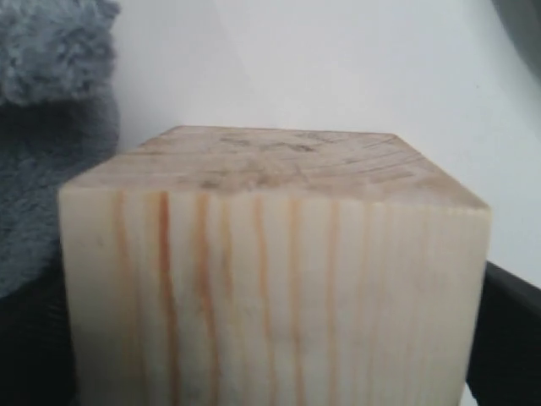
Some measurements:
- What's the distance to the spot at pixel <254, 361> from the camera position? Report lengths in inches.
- Maybe 3.2 inches.
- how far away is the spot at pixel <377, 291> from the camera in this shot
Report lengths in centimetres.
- Maybe 7.7 centimetres.
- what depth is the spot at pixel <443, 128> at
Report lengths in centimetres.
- Depth: 14.4 centimetres.
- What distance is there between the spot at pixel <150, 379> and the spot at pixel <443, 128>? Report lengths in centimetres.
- 11.8 centimetres or so.
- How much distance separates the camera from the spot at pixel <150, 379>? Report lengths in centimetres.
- The spot at pixel <150, 379> sits about 8.4 centimetres away.
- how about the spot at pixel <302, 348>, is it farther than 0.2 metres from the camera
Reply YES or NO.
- NO
